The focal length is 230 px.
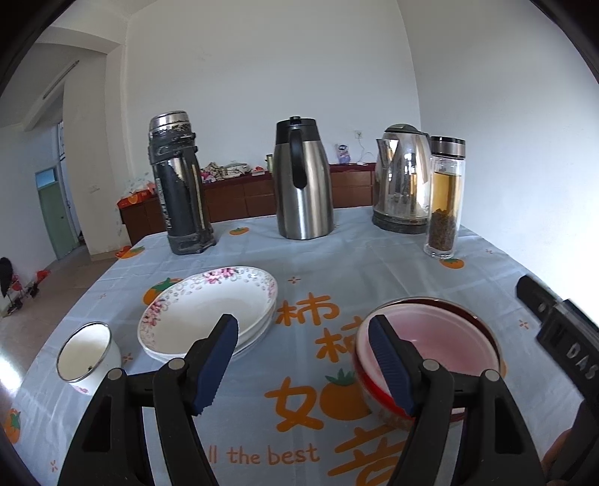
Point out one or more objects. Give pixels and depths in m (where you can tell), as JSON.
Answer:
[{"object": "pink bowl", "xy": [442, 340], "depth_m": 0.168}, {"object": "green door", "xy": [56, 221]}, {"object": "pale tiled floor", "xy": [75, 284]}]

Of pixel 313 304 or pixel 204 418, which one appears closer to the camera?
pixel 204 418

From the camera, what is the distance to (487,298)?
250 millimetres

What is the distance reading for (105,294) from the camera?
0.351 metres

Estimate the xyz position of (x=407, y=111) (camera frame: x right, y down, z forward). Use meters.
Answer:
(1.204, -1.659, 2.032)

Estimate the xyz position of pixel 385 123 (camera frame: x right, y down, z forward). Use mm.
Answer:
(921, -1486, 2111)

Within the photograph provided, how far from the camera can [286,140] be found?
0.414 meters

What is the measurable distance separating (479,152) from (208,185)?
8.060 feet

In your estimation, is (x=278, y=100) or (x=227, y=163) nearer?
(x=278, y=100)

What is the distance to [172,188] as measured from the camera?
41.7 cm

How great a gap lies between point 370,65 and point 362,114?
2.134 ft

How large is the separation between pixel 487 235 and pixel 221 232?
1946 millimetres

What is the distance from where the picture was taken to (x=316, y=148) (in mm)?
425

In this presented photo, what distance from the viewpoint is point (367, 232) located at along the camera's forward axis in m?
0.495

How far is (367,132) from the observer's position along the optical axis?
2172 millimetres

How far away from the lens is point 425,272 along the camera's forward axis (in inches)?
13.12

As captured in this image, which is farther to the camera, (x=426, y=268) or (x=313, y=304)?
(x=426, y=268)

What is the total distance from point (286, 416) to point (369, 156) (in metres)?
2.584
